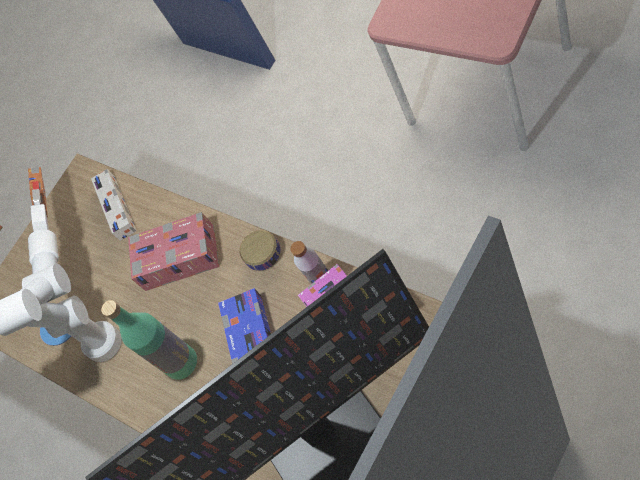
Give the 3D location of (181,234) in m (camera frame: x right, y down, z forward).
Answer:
(-0.303, -0.012, 2.009)

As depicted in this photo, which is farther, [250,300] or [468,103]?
[468,103]

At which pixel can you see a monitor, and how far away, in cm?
[288, 393], 152.4 cm

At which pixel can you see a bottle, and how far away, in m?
[153, 341], 1.773 m

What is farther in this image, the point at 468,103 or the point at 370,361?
the point at 468,103

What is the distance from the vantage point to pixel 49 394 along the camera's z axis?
9.610 feet

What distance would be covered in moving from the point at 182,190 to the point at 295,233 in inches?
18.66

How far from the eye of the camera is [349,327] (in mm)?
1483

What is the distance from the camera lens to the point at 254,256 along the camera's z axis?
6.432ft

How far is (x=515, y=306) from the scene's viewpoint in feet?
5.071

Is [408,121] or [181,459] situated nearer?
[181,459]

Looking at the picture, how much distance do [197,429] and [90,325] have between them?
580mm

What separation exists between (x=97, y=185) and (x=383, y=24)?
936mm

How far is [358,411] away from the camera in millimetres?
1756

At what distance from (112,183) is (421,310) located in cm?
82.4

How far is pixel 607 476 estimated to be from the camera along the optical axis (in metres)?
2.292

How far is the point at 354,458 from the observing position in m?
1.717

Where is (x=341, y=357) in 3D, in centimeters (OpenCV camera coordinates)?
(3.6, 19.7, 153.9)

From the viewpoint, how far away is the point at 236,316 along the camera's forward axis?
1.904 meters
